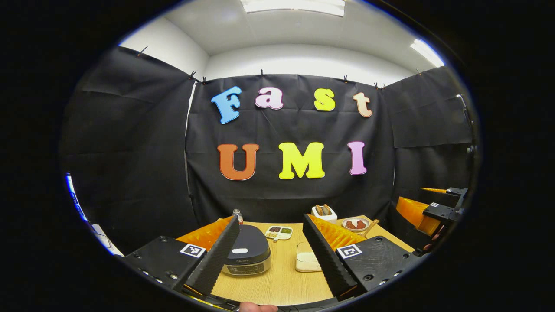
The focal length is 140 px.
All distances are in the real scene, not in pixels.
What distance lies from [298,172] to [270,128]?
41.3 centimetres

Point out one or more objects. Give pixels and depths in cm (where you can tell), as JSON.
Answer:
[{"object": "sectioned dish", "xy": [279, 232], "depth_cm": 69.6}, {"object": "rice container", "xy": [307, 258], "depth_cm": 41.9}, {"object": "small bottle", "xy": [238, 213]}, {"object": "pale button", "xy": [239, 250]}]

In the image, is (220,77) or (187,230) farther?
(220,77)

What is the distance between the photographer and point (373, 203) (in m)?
0.837

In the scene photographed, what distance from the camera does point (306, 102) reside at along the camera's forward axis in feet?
3.263

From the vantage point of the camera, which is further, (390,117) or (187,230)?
(390,117)

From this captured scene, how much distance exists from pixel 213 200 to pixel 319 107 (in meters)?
1.160

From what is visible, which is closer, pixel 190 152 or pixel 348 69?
pixel 190 152

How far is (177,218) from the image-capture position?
74.4cm

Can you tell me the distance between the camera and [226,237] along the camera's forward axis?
0.314ft

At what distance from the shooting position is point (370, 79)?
1016 millimetres

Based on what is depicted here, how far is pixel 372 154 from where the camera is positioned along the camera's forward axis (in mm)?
918

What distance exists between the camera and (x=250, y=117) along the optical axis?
99.9cm

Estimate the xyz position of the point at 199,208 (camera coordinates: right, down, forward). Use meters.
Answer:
(-0.632, 0.469, 0.934)

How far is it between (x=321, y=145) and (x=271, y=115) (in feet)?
1.481

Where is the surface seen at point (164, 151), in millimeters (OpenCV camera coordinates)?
(-774, -52, 715)

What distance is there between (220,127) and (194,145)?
260 mm

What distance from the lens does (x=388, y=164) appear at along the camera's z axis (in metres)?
0.858
